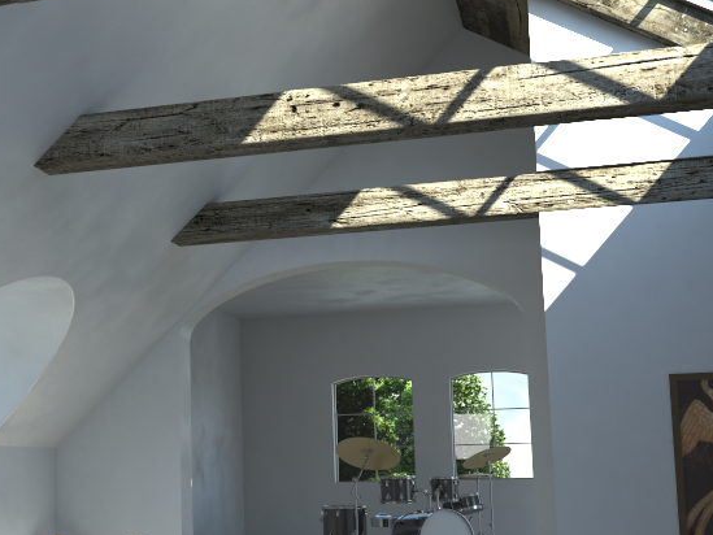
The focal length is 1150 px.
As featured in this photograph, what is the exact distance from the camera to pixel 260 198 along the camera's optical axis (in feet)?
26.6

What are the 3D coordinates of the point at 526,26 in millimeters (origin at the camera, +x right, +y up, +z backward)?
(1130, 1610, -7964)

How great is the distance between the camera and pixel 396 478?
11012 millimetres

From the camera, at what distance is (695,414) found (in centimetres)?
669

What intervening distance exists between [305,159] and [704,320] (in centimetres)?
296

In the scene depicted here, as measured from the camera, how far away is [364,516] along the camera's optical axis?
11177mm

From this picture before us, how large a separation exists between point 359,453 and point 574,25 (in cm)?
519

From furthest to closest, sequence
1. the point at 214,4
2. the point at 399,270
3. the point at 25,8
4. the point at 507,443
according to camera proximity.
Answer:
the point at 507,443 > the point at 399,270 > the point at 214,4 > the point at 25,8

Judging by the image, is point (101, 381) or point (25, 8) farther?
point (101, 381)

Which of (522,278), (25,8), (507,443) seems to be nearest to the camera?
(25,8)

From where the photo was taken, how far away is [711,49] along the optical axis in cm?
505

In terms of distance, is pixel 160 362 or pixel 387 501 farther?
pixel 387 501

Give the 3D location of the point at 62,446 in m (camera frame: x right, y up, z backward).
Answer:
(-2.27, -1.38, -8.72)

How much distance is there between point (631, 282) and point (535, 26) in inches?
66.1

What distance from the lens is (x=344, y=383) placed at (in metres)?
13.7

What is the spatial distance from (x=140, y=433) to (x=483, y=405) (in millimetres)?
5715

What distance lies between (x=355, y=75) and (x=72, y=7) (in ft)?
10.3

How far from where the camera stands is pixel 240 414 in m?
13.8

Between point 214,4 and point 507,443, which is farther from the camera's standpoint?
point 507,443

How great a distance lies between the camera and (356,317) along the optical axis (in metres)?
13.7

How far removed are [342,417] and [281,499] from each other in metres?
1.21

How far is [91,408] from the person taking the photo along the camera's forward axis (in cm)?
867

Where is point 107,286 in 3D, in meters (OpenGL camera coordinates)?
(-1.59, -0.12, -7.25)
